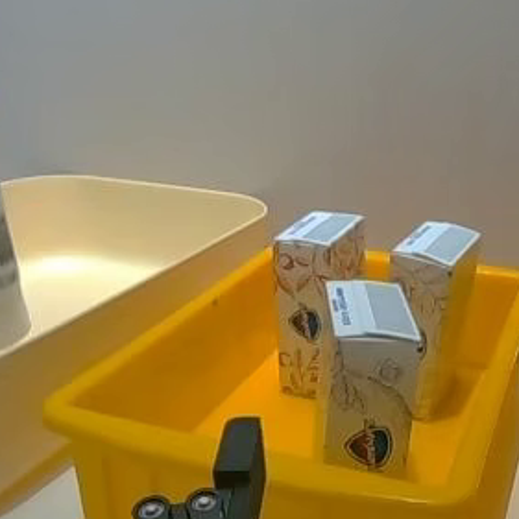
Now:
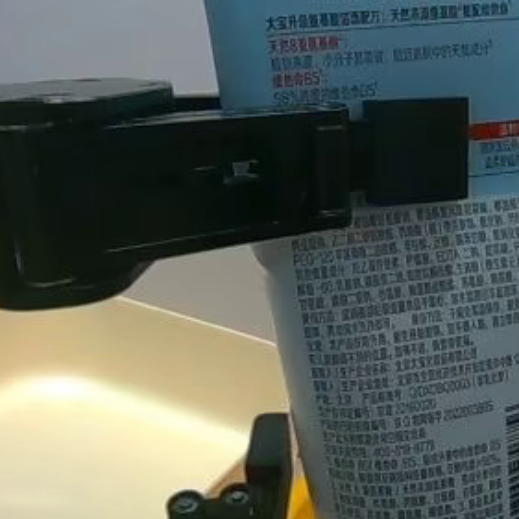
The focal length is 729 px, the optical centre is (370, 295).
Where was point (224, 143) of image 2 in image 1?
moved
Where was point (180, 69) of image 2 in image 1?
out of view
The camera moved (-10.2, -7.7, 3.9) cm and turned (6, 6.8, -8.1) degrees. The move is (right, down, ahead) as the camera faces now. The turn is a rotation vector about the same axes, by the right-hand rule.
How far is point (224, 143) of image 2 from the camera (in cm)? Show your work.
In image 1: it moved, so can't triangulate
Depth by eye ≈ 11.7 cm
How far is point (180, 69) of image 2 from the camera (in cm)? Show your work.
In image 1: out of view, so can't triangulate
Depth by eye ≈ 51.3 cm
